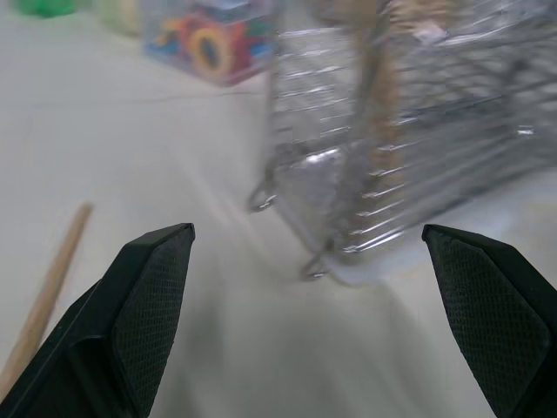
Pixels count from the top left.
[request] what depth is the point at column 495, row 183 at
[cm] Leave out the unit.
[reply] 20.1
[request] Please give distance of the point at column 302, row 397 from the point at column 495, row 266. [cm] Leave out the unit.
[reply] 8.2
[request] Which of the point at column 193, row 90 and the point at column 495, row 266 is at the greater distance from the camera?
[reply] point at column 193, row 90
[request] farther from camera: the point at column 517, row 259 or the point at column 302, row 397?
[reply] point at column 302, row 397
[request] How far away from the viewer does the point at column 519, row 212 sit in cm? Leave out the unit.
[reply] 20.9
[request] What is the depth value of the point at column 377, row 230 in cm? Leave out the unit.
[reply] 16.4
